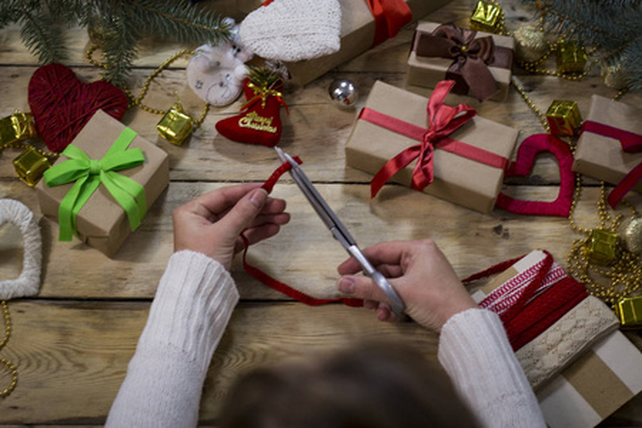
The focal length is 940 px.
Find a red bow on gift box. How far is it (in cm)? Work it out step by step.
Position in the image: (428, 140)
Edge pixels: (370, 183), (475, 113)
Size in pixels = sqrt((475 - 370)**2 + (183 - 113)**2) = 126 px
Physical size ~ 13.4 cm
Depth = focal length * physical size / size in pixels = 940 * 13.4 / 126 = 100.0 cm
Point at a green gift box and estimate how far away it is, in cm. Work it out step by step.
Position in the image: (102, 201)
Edge pixels: (66, 238), (134, 131)
Size in pixels = sqrt((134 - 66)**2 + (238 - 131)**2) = 127 px
Physical size ~ 13.4 cm
Depth = focal length * physical size / size in pixels = 940 * 13.4 / 127 = 99.2 cm
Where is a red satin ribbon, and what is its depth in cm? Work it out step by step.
Position in the image: (276, 281)
Edge pixels: (261, 186), (307, 304)
Size in pixels = sqrt((307 - 261)**2 + (304 - 186)**2) = 127 px
Physical size ~ 13.3 cm
Depth = focal length * physical size / size in pixels = 940 * 13.3 / 127 = 98.4 cm
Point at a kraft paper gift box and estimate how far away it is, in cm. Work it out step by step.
Position in the image: (445, 163)
Edge pixels: (357, 121), (502, 176)
Size in pixels = sqrt((502 - 357)**2 + (176 - 121)**2) = 155 px
Physical size ~ 16.5 cm
Depth = focal length * physical size / size in pixels = 940 * 16.5 / 155 = 100.1 cm
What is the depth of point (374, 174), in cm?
104.1
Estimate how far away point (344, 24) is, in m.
1.049
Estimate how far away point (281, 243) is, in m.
1.019
